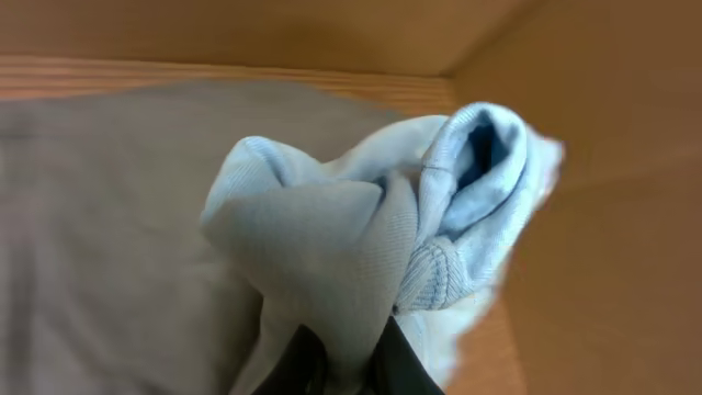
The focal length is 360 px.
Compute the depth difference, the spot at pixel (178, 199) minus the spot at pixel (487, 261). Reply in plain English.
Relative to the camera, the spot at pixel (178, 199) is deeper than the spot at pixel (487, 261) by 6.8 in.
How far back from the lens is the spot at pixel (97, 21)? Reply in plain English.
The spot at pixel (97, 21) appears at a camera distance of 10.0 in.
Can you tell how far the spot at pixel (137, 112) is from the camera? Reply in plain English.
From the lens, the spot at pixel (137, 112) is about 10.9 in away.
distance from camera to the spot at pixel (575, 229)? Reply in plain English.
Looking through the camera, the spot at pixel (575, 229) is about 11.9 in away.
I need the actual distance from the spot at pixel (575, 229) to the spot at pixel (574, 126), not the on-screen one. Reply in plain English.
A straight line from the spot at pixel (575, 229) to the spot at pixel (574, 126) would be 3.4 in long.
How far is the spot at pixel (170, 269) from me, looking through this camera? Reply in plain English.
The distance between the camera and the spot at pixel (170, 269) comes out to 10.3 in.
